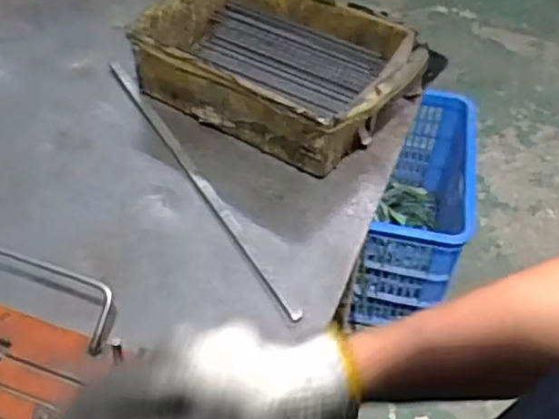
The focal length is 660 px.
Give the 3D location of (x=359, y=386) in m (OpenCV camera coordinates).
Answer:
(0.043, 0.095, 0.366)

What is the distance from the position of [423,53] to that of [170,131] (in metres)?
0.25

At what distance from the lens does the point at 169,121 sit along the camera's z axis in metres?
0.65

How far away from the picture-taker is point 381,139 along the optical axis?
25.23 inches

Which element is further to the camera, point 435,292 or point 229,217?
point 435,292

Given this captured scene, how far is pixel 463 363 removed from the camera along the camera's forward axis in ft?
1.28

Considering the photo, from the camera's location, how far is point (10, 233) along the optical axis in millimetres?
540

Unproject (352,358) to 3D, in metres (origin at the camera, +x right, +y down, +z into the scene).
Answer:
(0.040, 0.081, 0.369)

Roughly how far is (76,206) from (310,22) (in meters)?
0.31

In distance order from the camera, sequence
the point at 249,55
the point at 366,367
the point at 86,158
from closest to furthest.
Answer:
the point at 366,367
the point at 86,158
the point at 249,55

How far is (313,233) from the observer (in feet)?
1.87

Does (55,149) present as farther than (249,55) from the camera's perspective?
No

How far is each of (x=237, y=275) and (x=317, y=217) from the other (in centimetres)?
9.3

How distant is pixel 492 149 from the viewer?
1608 millimetres

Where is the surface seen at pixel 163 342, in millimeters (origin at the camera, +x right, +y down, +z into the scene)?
(-88, 101, 512)

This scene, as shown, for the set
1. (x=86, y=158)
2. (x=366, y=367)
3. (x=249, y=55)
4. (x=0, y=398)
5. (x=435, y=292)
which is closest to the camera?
(x=366, y=367)

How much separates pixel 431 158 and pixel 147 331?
1.07 metres

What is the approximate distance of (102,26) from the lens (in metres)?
0.76

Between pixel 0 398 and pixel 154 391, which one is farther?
pixel 0 398

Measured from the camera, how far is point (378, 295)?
1.24 m

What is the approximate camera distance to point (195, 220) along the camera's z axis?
567mm

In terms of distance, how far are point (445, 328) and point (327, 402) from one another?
86 mm

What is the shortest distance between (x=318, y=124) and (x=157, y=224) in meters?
0.16
